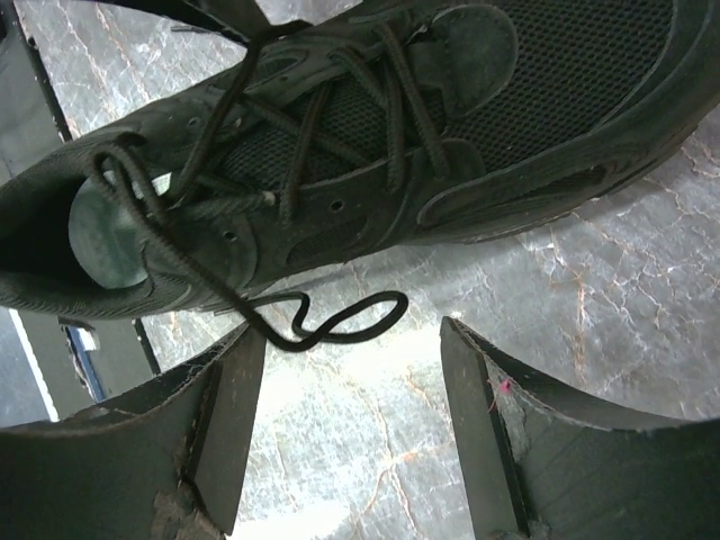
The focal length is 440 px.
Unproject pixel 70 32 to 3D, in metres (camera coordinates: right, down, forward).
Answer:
(-0.187, -0.155, 0.283)

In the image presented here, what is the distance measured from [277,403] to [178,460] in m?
0.18

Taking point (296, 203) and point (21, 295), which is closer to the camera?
point (296, 203)

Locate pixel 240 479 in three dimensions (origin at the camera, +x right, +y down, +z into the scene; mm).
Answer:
(-32, 57, 119)

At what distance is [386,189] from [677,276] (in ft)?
0.41

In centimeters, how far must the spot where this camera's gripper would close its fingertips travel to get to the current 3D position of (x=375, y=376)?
8.5

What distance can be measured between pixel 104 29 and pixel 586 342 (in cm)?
32.4

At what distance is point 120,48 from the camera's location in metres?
0.27

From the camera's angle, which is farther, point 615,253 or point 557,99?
point 615,253

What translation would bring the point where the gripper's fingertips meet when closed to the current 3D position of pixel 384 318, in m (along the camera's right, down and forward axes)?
(0.015, 0.003, 0.069)

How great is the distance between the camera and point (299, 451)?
253mm

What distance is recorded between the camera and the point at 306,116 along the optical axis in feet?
0.39

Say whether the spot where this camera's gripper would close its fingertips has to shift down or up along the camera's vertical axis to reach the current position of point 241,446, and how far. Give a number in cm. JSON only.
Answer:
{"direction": "down", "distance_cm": 2.7}

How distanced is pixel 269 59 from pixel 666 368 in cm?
18.8

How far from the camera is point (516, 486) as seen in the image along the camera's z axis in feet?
0.27

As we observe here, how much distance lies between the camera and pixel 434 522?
22.4cm

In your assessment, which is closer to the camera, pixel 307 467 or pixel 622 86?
pixel 622 86

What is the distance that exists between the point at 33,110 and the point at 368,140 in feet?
1.00

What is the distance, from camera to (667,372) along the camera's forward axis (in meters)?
0.17

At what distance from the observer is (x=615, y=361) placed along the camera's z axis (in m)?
0.18

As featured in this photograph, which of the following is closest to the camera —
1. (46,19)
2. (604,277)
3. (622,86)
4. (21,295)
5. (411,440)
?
(622,86)

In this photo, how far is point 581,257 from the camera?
7.11 inches

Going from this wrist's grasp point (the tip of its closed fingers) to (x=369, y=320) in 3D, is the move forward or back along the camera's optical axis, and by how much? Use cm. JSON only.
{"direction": "forward", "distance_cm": 7.5}

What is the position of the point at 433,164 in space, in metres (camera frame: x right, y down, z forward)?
(0.020, -0.029, 0.119)

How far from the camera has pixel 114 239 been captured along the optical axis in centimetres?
21.1

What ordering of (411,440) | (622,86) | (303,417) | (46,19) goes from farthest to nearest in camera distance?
(46,19) > (303,417) > (411,440) > (622,86)

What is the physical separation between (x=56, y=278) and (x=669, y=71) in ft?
0.72
